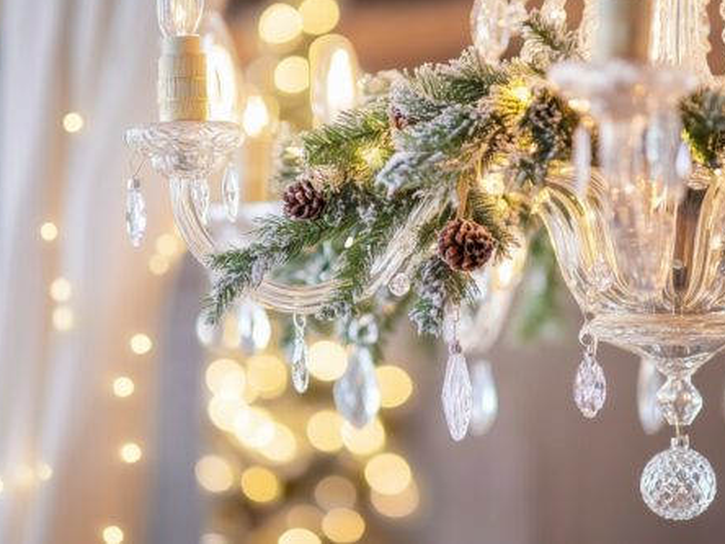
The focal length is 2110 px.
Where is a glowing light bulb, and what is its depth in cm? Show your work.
Pixel: (332, 77)
Edges: (330, 121), (333, 35)
Size in pixels = √((333 − 330)² + (121 − 35)²) = 86 px
True size ≈ 5.7 cm
Depth = focal length × true size ÷ size in pixels = 2110 × 5.7 ÷ 86 = 139.8 cm
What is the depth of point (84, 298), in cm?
157.3
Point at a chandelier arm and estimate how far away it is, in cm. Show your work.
Pixel: (281, 289)
Edges: (183, 237), (402, 267)
Size in pixels = √((402 − 183)² + (267 − 237)²) = 221 px
True size ≈ 12.1 cm
Depth = focal length × true size ÷ size in pixels = 2110 × 12.1 ÷ 221 = 115.5 cm
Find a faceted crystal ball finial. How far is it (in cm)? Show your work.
Pixel: (678, 482)
Edges: (671, 520), (684, 436)
Size in pixels = √((684 − 671)² + (520 − 436)²) = 85 px
True size ≈ 4.7 cm
Depth = focal length × true size ÷ size in pixels = 2110 × 4.7 ÷ 85 = 116.7 cm
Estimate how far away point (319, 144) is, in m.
1.151
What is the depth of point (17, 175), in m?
1.598
